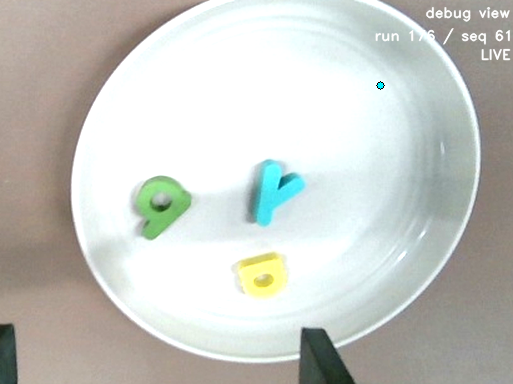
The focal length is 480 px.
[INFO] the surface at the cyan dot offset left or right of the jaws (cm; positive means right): 10
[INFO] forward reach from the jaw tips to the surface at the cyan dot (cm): 8
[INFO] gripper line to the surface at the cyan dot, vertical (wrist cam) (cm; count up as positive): 9
